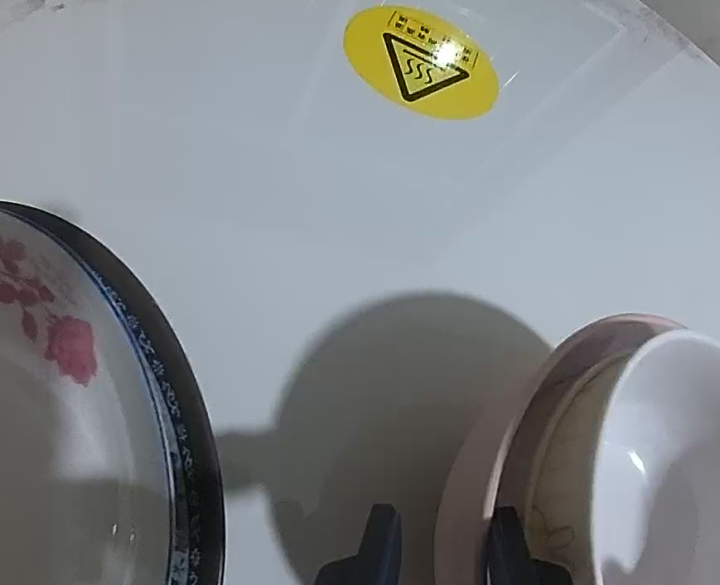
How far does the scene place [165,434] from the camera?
0.14 m

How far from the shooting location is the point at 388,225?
226mm

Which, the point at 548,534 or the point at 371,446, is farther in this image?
the point at 371,446

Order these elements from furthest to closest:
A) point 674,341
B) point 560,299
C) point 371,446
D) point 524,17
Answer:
point 524,17 → point 560,299 → point 371,446 → point 674,341

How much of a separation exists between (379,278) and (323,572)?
0.14 m

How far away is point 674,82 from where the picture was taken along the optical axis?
0.41 metres

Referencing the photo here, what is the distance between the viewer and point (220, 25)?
0.24 meters

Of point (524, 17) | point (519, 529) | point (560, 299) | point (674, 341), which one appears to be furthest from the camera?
point (524, 17)

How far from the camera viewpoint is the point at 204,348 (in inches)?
7.12

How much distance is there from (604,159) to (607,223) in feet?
0.18

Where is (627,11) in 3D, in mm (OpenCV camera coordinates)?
(269, -324, 438)

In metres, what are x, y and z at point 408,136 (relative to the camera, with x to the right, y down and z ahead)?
(0.022, -0.080, 0.251)

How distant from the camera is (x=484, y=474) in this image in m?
0.11

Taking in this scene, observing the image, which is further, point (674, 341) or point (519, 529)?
point (674, 341)

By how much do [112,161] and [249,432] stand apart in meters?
0.13

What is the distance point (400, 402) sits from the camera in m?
0.20

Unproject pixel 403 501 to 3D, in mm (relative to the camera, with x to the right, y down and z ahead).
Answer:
(15, 80, 182)

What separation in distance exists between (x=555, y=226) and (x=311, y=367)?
158 mm

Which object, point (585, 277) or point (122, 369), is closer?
point (122, 369)

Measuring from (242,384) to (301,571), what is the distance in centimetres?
7.1

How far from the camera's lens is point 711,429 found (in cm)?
13.6

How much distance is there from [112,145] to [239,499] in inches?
6.14

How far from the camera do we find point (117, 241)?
185 millimetres
